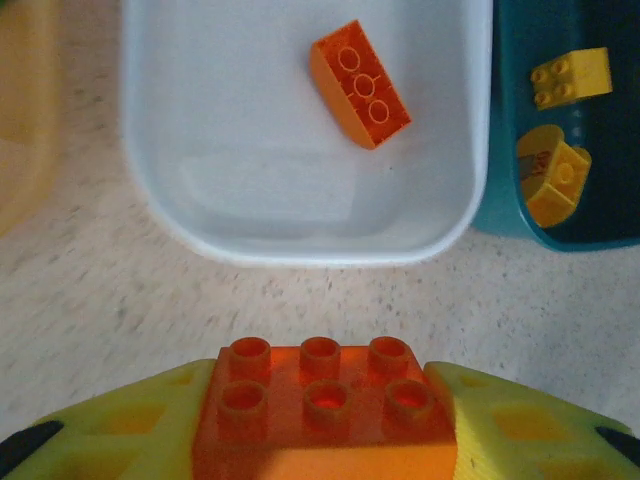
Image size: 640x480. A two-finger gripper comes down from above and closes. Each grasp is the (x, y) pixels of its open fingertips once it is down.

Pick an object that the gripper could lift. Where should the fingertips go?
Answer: [[555, 45], [565, 118]]

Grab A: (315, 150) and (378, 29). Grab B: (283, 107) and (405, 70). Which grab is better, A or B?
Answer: A

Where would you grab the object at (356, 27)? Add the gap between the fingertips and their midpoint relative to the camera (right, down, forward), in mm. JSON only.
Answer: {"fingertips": [[323, 158], [382, 44]], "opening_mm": 80, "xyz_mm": [20, -81, 226]}

